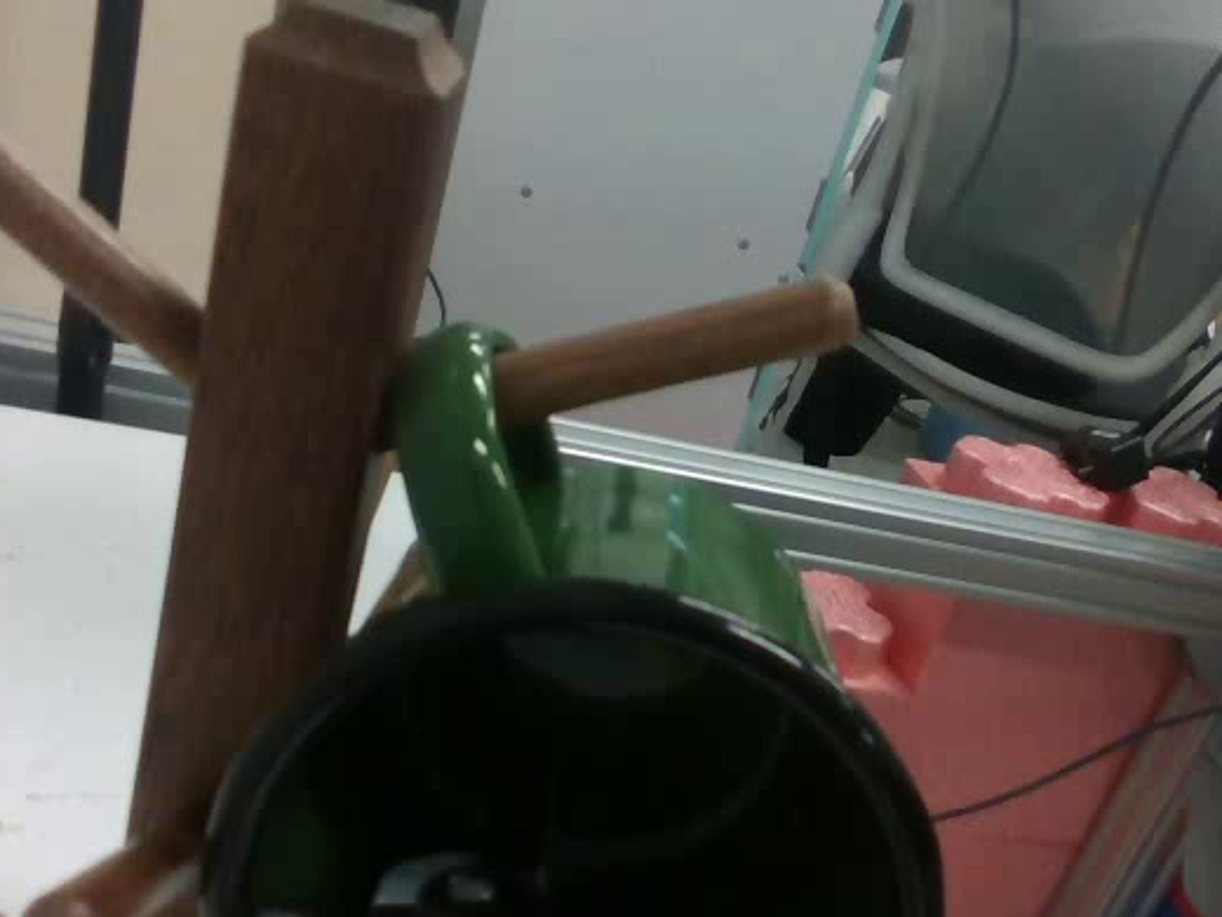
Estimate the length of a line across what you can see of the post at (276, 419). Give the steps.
Actual size ≈ 2.2 cm
Opposite edges: (193, 407), (372, 435)
Size in the image = √((372 − 193)² + (435 − 407)²) = 181 px
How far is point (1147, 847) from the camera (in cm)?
133.0
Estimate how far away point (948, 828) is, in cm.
134.4
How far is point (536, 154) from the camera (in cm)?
112.7
